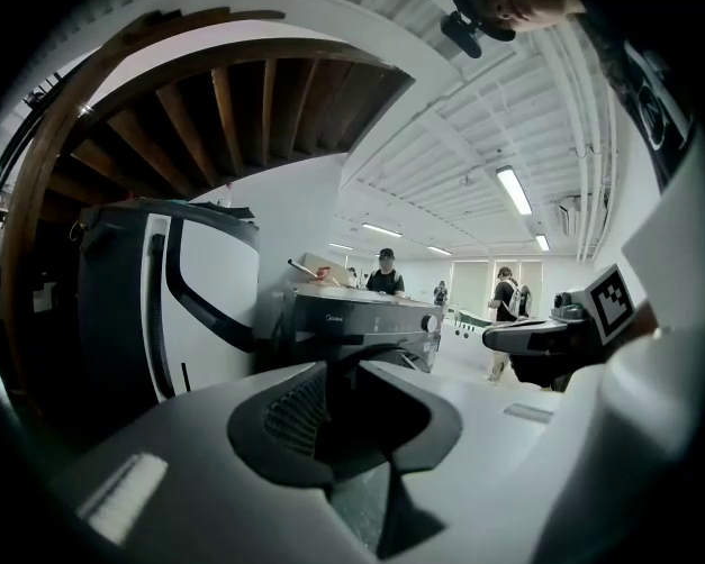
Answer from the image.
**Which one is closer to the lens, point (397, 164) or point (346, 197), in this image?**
point (397, 164)

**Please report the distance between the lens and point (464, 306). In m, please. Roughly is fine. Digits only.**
5.5

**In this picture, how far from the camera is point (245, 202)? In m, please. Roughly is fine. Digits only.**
1.5

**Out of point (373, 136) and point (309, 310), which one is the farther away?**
point (373, 136)

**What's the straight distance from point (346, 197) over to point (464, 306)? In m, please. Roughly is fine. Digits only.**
5.3

